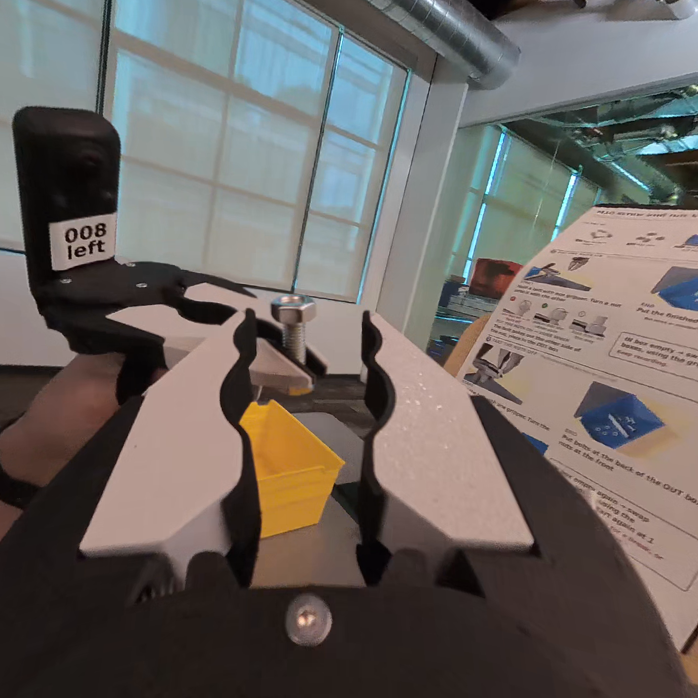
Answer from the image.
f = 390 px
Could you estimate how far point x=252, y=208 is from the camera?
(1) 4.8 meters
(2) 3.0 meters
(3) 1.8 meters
2
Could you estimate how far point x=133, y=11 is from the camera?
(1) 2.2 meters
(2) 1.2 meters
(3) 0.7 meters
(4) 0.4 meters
1
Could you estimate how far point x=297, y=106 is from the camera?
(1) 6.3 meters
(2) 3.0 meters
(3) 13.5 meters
2
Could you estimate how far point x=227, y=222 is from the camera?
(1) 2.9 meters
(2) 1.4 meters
1
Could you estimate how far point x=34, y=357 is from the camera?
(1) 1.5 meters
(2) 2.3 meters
2
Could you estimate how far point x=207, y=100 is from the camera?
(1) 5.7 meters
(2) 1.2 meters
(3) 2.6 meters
3
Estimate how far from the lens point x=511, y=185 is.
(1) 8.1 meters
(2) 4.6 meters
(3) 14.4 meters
2
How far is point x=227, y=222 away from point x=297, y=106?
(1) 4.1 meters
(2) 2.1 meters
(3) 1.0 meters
3
